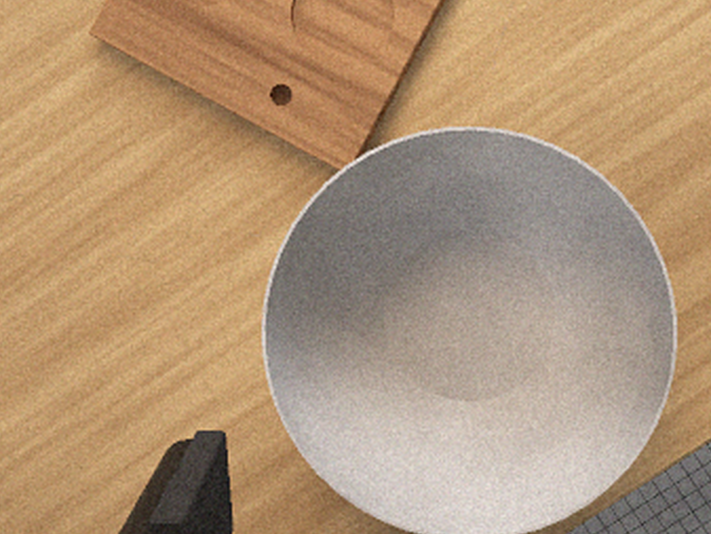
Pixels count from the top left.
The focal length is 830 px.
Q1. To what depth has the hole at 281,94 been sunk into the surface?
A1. around 6 mm

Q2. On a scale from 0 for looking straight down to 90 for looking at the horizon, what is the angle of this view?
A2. around 9°

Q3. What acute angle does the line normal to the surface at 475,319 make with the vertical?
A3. around 0°

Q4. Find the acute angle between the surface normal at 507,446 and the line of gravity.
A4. around 47°

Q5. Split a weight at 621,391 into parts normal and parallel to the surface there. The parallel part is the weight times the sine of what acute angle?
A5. around 63°

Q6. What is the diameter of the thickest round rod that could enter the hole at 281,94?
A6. around 8 mm

